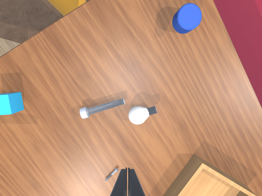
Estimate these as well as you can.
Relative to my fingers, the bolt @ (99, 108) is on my left.
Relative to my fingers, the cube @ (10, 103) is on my left.
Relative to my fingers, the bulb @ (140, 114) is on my right.
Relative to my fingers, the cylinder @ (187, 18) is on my right.
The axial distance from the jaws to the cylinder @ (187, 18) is 0.090 m.
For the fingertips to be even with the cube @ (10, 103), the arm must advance 0.085 m.
